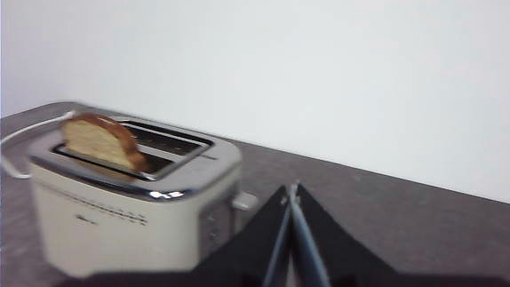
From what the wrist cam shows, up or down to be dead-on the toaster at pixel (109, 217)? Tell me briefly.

I'd say down.

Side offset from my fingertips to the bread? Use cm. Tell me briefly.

It's 22.6 cm left.

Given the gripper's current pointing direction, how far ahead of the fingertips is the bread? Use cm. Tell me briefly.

31.8 cm.

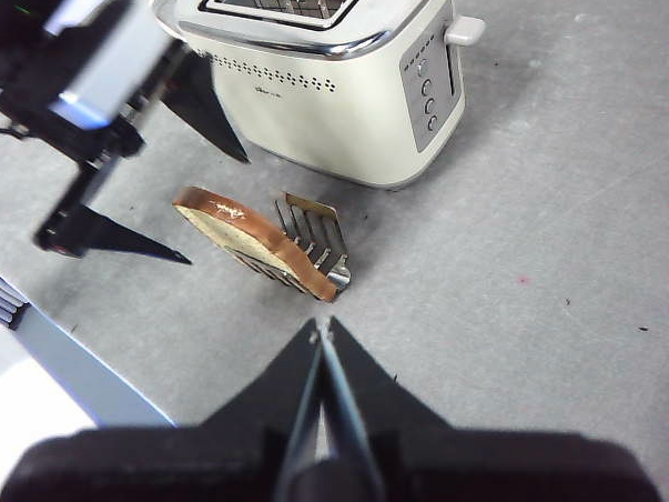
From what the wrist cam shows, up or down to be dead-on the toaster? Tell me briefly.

I'd say up.

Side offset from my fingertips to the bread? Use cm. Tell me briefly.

It's 6.4 cm left.

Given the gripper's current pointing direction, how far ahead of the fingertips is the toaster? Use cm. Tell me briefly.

29.1 cm.

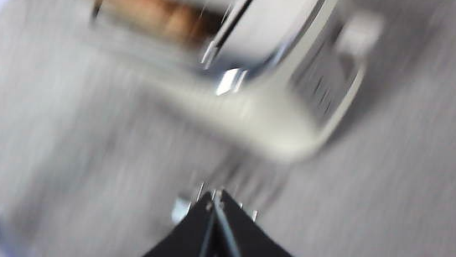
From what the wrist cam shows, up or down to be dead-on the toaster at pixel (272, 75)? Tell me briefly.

I'd say up.

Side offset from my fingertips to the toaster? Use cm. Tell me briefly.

It's 3.8 cm right.

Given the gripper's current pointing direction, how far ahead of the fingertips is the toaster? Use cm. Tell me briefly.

15.0 cm.

